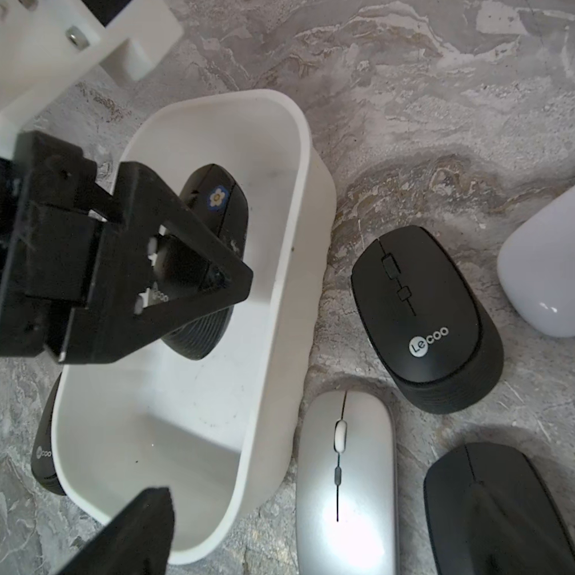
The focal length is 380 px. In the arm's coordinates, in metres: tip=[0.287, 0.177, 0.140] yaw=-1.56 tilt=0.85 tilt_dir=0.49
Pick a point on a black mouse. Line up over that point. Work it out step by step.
Black mouse: at (429, 325)
Where the gripper would land: (434, 451)
Gap right in the image ~ 0.008 m
Gap up in the image ~ 0.059 m
Image right, in the arm's axes = (cos(yaw), sin(yaw)) = (cos(-1.56), sin(-1.56)) = (0.011, -1.000)
Image up, in the arm's axes = (-sin(yaw), cos(yaw)) = (1.000, 0.011)
Move = gap right * image right + gap up * image up = 0.008 * (0.011, -1.000) + 0.059 * (1.000, 0.011) = (0.059, -0.007) m
Target = tip + move = (0.287, 0.177) + (0.059, -0.007) = (0.346, 0.170) m
Length of the move = sqrt(0.059**2 + (-0.007)**2) = 0.059 m
Lined up before moving (within 0.02 m)? 0.059 >= 0.02, so no
